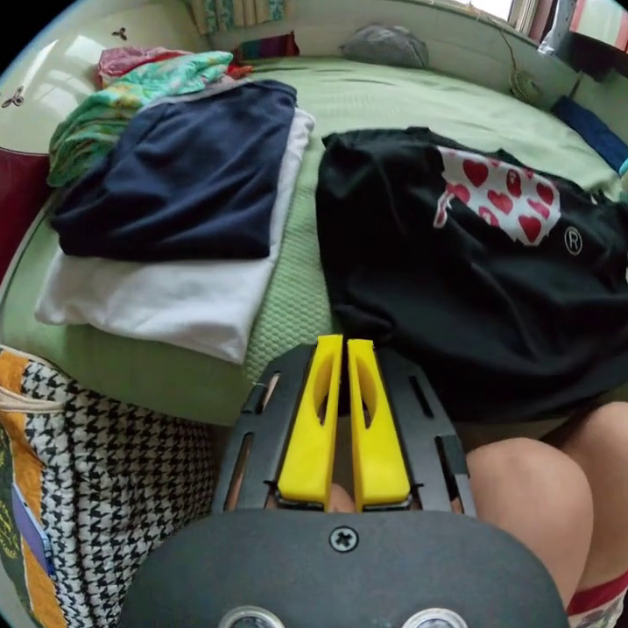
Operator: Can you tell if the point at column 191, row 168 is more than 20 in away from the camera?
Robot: no
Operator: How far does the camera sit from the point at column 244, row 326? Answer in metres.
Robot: Around 0.217 m.
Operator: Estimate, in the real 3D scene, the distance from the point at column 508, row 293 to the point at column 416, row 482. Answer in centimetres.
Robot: 24.4 cm
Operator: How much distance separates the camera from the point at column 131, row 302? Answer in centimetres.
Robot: It's 22.0 cm away.
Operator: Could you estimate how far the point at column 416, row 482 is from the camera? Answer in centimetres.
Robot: Roughly 5.5 cm.
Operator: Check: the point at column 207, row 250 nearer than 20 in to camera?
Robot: yes
